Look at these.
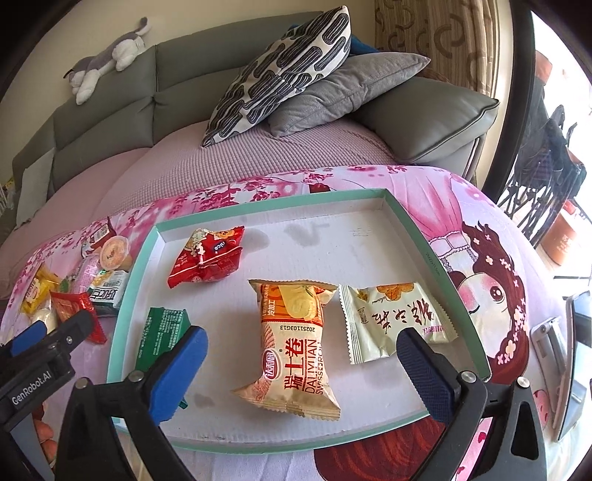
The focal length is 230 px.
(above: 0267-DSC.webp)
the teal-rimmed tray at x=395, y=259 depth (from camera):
217 mm.
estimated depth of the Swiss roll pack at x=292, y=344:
129 mm.
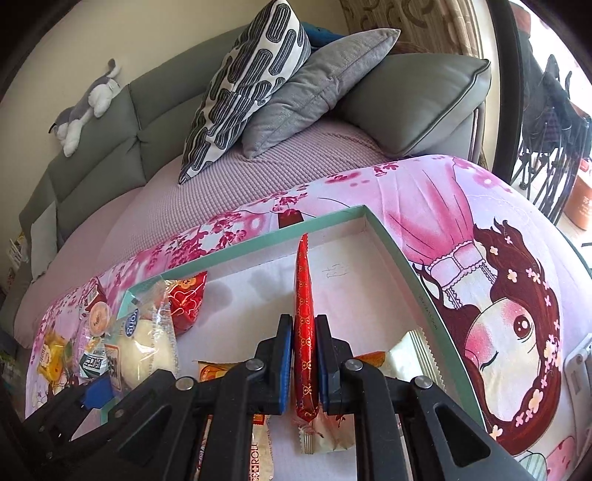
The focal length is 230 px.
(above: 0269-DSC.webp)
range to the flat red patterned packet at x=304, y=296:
118 mm.
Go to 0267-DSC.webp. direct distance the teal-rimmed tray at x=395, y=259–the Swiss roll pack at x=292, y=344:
143 mm.
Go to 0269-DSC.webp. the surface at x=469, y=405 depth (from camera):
81 mm.
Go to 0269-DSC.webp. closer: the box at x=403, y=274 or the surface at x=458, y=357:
The surface at x=458, y=357.
